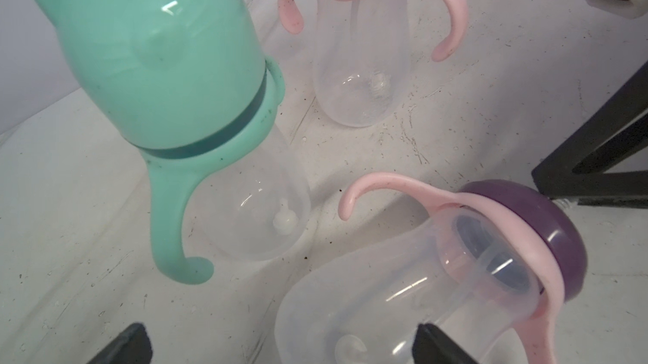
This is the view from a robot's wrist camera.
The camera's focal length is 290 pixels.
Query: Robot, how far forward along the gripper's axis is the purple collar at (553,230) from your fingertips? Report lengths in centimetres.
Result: 4.1 centimetres.
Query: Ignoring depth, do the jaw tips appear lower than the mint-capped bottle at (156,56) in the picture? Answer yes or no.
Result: Yes.
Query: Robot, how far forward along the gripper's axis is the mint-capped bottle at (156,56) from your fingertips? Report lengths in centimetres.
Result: 2.8 centimetres.
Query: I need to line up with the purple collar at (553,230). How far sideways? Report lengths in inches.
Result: I'd say 4.6 inches to the right.
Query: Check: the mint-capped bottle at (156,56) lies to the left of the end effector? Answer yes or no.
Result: Yes.
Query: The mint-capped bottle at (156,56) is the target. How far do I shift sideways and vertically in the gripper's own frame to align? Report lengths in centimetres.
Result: Go 3.8 centimetres to the left and 7.9 centimetres up.
